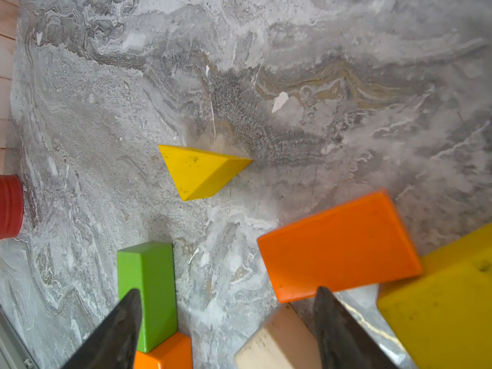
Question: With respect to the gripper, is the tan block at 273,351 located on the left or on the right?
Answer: Right

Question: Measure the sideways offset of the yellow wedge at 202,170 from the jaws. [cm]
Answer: 1.7 cm to the left

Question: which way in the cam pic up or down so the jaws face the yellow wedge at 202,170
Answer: Up

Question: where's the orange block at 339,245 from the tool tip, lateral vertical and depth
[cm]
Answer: 4.4 cm to the right, then 1.2 cm up, then 1.6 cm forward

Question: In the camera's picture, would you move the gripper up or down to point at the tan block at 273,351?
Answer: Down

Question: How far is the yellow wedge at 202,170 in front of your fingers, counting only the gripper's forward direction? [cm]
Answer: Roughly 6.4 cm

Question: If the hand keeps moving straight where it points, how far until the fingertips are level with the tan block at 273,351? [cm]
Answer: Roughly 0.6 cm

